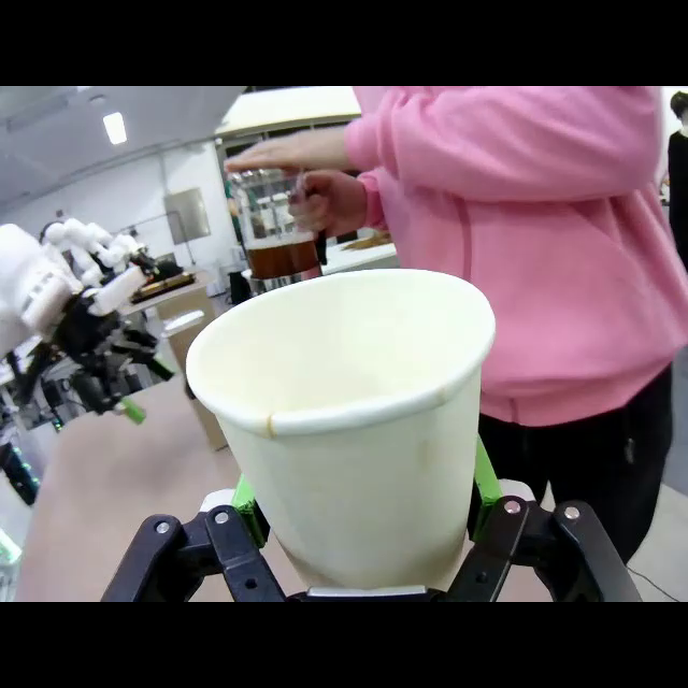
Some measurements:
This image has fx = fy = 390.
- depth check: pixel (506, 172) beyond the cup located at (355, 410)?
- yep
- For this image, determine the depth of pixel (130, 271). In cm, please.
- 40.8 cm
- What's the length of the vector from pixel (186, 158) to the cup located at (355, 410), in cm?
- 665.4 cm
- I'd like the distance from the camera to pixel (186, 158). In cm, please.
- 537.8 cm
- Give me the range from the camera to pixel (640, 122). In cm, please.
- 17.8 cm
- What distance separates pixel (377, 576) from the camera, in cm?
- 9.1 cm
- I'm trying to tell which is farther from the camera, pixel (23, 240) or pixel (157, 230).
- pixel (157, 230)
